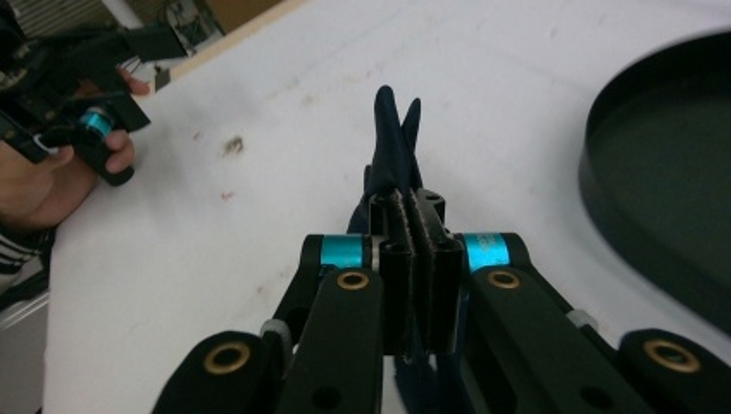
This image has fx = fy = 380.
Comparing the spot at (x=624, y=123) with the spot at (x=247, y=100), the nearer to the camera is the spot at (x=624, y=123).
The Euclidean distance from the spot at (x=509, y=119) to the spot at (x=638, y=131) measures 6.9 cm.
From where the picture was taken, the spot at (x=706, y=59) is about 19.8 cm away.
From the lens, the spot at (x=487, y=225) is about 20.0 cm away.
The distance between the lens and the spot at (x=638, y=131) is 20.5 cm.
